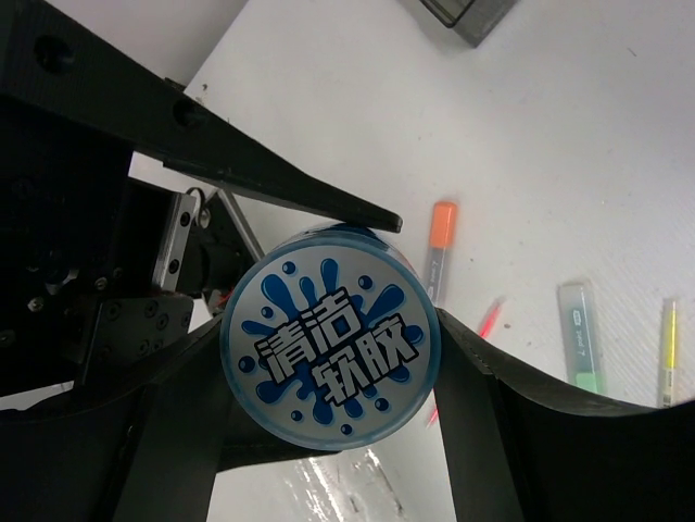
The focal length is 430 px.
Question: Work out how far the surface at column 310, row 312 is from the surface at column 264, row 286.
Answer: about 1.5 cm

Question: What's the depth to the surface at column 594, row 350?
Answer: about 36.2 cm

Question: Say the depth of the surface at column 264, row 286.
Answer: about 12.2 cm

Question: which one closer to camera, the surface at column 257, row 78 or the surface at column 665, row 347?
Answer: the surface at column 665, row 347

